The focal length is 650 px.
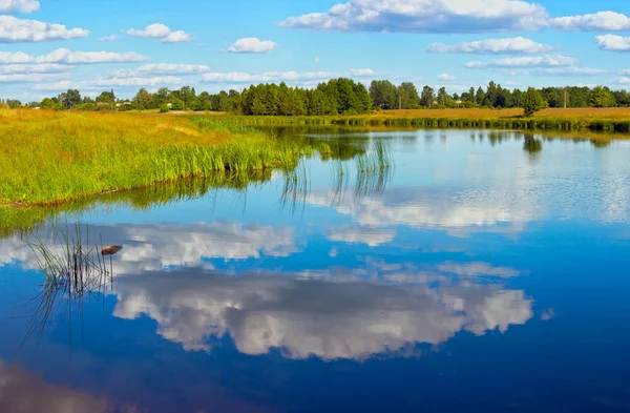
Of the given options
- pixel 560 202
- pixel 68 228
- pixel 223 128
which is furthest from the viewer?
pixel 223 128

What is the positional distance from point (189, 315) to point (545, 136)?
50.5m

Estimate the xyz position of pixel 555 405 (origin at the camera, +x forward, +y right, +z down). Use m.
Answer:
(6.85, 2.55, 2.10)

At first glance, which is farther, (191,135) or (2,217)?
(191,135)

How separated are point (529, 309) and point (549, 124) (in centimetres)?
6655

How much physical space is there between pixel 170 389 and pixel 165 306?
2885 mm

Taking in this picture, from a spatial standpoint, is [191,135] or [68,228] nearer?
[68,228]

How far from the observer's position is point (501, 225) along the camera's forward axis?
15.8m

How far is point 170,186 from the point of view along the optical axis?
2328cm

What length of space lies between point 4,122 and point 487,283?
27.6 metres

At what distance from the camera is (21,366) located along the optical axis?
7.91m

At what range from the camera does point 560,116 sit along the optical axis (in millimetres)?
75938

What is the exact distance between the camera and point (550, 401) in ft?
22.7

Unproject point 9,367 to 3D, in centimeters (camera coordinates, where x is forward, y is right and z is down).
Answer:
(786, -370, 195)

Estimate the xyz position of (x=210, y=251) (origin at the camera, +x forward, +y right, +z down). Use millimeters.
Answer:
(13547, -2184, 944)

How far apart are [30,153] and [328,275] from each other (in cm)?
1514

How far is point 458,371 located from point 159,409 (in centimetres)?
343

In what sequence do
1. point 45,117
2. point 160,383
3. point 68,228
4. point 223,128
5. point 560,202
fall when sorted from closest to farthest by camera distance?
point 160,383 → point 68,228 → point 560,202 → point 45,117 → point 223,128

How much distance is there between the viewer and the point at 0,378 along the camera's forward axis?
7.57 m

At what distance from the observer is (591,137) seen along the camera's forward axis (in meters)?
51.4

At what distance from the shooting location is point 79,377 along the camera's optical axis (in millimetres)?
7602

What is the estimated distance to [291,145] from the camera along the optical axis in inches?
1417

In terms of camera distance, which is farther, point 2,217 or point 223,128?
point 223,128
